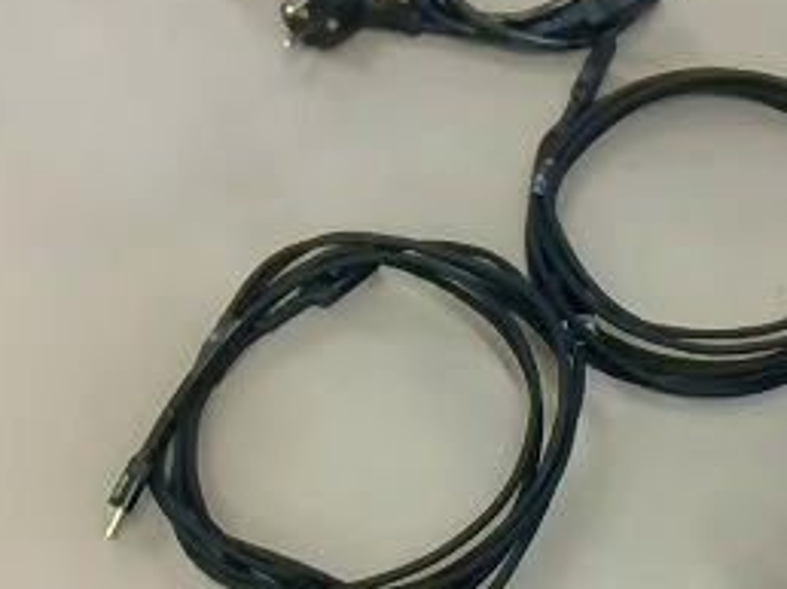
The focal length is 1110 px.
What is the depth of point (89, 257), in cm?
49.1
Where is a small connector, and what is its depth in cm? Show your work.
Position in the image: (324, 4)
Edge pixels: (282, 9), (413, 9)
Apparent span = 413 - 282 = 131 px
True span ≈ 6.4 cm
Depth = focal length * true span / apparent span = 1110 * 6.4 / 131 = 54.2 cm
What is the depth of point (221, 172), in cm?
50.4
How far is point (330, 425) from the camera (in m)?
0.44
